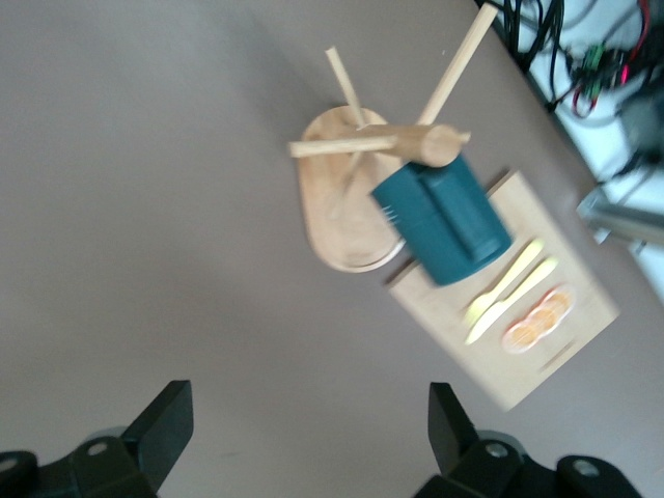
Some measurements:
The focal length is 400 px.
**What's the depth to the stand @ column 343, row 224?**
0.539 meters

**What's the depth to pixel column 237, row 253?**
0.532 meters

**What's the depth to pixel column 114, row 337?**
0.535 meters

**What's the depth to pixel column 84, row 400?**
0.554 meters

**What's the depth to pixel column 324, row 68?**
0.485 meters

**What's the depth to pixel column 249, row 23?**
0.456 meters

